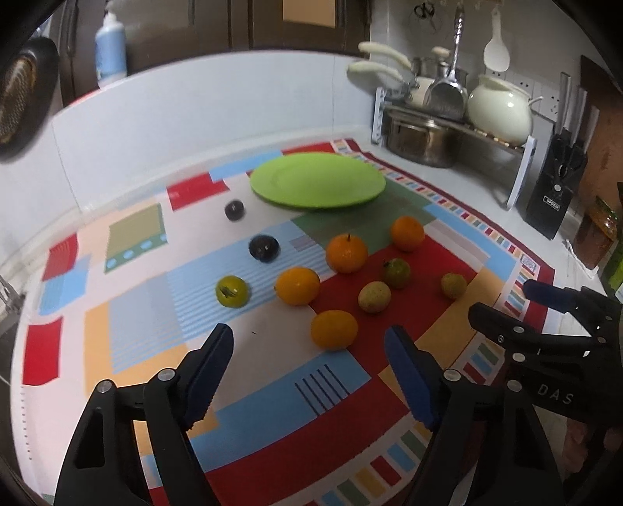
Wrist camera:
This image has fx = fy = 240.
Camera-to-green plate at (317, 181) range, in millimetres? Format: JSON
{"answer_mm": 383}
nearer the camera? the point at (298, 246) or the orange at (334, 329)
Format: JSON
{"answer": "orange at (334, 329)"}
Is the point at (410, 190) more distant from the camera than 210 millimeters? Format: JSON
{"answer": true}
